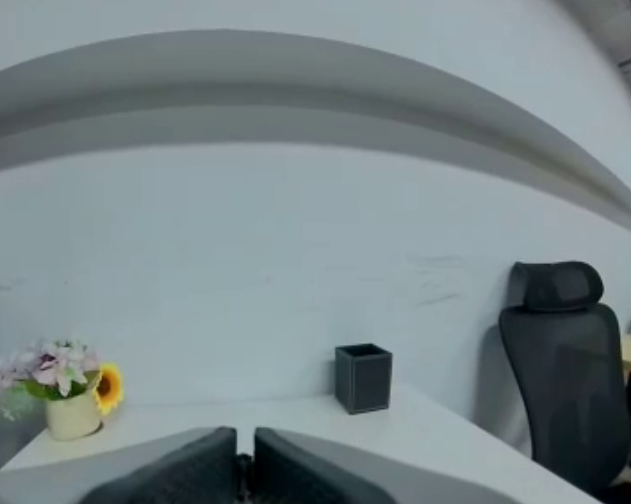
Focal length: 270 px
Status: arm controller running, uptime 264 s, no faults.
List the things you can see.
Potted flowers, dark open-topped box, white table, black office chair, gripper fingers
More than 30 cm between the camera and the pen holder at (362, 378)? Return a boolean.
True
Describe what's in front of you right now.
I see a white table against a pale wall, with potted flowers on the left, a dark open-topped box on the right, and a black mesh chair beyond it.
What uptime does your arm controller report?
My arm controller reports an uptime of 264 s.
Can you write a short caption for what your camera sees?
A white table with a dark square holder and a pot of flowers, beside a black office chair.
